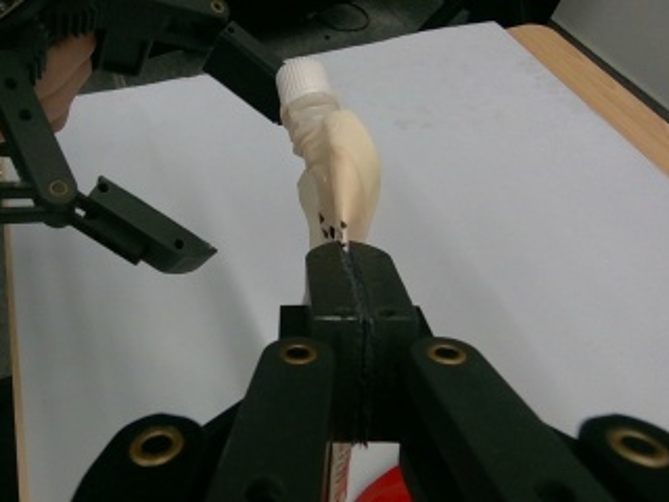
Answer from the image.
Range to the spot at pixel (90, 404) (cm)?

About 24.5 cm

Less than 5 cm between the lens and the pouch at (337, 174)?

No

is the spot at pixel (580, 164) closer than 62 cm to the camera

Yes

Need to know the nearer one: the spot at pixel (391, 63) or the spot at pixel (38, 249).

The spot at pixel (38, 249)

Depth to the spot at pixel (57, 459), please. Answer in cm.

About 22.8 cm

